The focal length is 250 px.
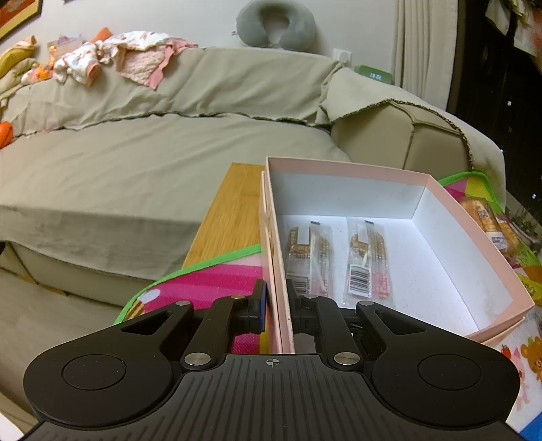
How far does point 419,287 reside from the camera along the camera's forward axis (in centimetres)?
19.6

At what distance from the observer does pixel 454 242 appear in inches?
7.99

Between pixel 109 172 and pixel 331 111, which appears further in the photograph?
pixel 331 111

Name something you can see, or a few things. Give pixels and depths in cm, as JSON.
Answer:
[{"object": "pink cardboard box", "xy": [474, 231], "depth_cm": 17.8}, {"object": "beige covered sofa", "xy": [136, 153], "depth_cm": 54.8}, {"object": "wooden table", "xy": [234, 210], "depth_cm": 28.9}]

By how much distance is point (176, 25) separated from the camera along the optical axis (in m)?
0.809

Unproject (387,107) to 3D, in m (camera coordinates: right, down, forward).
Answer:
(0.226, -0.228, 0.425)

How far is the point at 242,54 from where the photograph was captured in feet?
2.533

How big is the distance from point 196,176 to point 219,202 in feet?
0.715

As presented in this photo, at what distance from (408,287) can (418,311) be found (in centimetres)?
2.6

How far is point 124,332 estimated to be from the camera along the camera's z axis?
65 mm

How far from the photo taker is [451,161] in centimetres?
35.8

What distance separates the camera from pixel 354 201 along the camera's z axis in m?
0.261

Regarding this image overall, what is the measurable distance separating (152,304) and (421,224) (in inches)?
10.91

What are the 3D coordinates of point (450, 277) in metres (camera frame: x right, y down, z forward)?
(0.179, 0.055, 0.205)

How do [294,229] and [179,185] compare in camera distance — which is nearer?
[294,229]

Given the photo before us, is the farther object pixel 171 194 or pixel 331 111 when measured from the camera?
pixel 331 111

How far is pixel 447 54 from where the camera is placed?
0.514 meters

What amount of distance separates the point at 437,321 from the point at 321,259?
0.393 feet
